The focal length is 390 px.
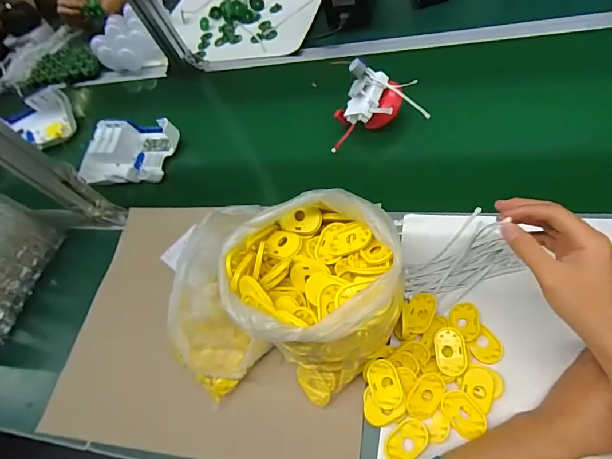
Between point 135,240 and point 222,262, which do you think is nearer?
point 222,262

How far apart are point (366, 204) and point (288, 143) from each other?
3.017 ft

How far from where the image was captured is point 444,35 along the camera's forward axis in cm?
85.5

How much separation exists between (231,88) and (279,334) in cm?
86.7

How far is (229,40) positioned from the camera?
3.346 ft

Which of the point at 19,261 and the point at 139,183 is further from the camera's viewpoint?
the point at 139,183

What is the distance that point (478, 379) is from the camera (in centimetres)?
42.9

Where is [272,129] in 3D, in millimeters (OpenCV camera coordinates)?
(-99, -313, 1224)

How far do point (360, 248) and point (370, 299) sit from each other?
82 millimetres

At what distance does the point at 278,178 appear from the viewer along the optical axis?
133.8 centimetres

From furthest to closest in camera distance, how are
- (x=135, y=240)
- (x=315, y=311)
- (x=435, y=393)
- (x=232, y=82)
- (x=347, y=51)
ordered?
1. (x=232, y=82)
2. (x=347, y=51)
3. (x=135, y=240)
4. (x=435, y=393)
5. (x=315, y=311)

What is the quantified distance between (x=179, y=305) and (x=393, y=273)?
0.30 meters

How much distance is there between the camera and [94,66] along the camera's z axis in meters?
1.14

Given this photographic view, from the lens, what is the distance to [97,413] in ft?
2.36

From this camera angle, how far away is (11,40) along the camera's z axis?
55.20 inches

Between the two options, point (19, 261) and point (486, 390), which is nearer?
point (486, 390)

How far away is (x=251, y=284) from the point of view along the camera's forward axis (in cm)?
43.2

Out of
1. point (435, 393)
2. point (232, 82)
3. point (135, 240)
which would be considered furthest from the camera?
point (232, 82)

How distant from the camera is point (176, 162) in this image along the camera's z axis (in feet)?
2.89

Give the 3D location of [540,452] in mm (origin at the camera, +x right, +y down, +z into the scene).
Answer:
(229, 218, 355)

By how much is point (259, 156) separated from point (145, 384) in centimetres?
73.7

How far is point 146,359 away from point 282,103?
766 mm

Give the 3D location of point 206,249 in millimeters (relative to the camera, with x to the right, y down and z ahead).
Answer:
(-132, 27, 541)
